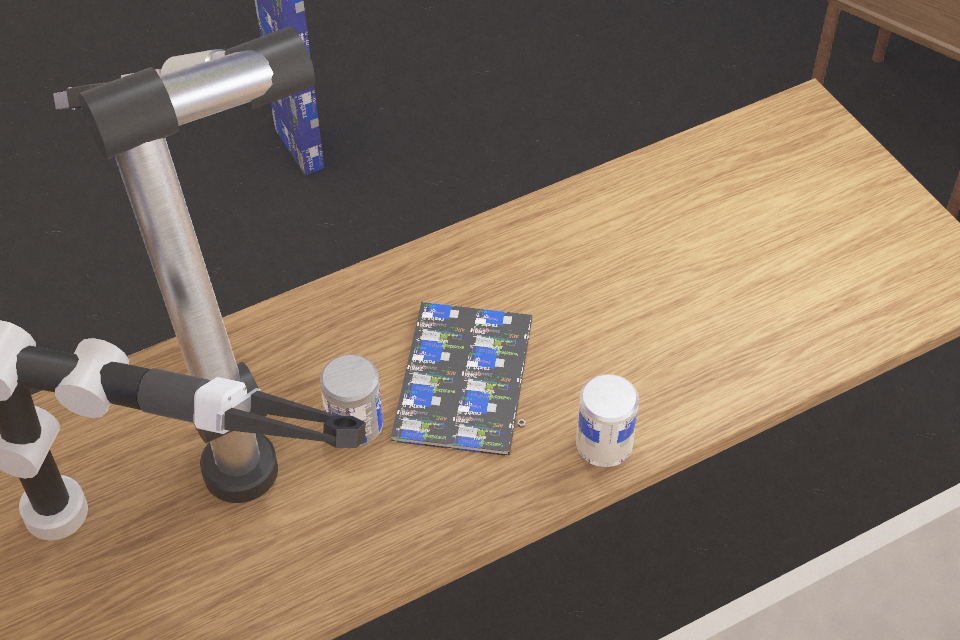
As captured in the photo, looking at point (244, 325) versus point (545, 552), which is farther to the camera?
point (545, 552)

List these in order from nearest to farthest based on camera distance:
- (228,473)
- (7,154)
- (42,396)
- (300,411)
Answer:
(300,411), (228,473), (42,396), (7,154)

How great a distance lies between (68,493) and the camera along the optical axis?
6.081 feet

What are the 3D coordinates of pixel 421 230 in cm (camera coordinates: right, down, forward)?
(-13.2, -20.2, 334.5)

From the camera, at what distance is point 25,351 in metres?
1.61

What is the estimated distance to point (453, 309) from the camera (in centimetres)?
206.4

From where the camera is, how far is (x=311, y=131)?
3357mm

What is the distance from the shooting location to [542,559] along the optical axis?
282.4 centimetres

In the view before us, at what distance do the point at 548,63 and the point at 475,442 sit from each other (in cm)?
194.0

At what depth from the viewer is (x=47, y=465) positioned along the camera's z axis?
1767mm

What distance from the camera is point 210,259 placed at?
329.5 centimetres

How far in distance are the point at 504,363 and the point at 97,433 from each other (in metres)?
0.55

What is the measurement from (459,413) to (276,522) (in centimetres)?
27.8

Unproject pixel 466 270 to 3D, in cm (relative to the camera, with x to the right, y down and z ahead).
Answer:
(-1.9, -7.1, 212.2)

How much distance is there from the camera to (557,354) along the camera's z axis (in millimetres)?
2028

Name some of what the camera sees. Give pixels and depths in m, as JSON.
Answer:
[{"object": "can", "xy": [353, 392], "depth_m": 1.855}, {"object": "book", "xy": [463, 379], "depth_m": 1.989}]

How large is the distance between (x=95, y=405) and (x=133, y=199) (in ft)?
0.76

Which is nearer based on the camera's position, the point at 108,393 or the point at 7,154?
the point at 108,393
